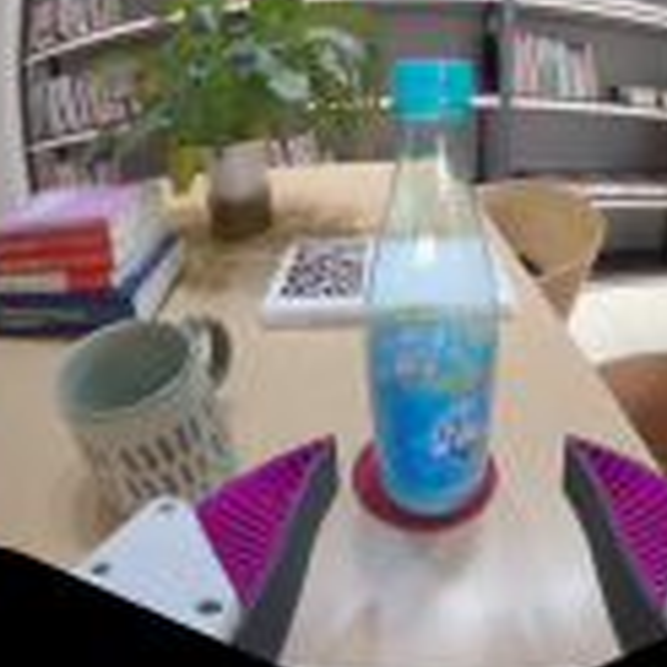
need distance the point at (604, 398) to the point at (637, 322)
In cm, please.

I'd say 164.2 cm.

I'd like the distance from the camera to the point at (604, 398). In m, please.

Maybe 0.312 m.

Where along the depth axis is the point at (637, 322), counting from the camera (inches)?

Maybe 63.6 in.

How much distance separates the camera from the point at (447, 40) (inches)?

Maybe 65.6 in.

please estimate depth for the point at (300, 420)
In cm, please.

Depth: 33.8 cm.

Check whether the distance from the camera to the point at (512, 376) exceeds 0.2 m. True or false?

True.

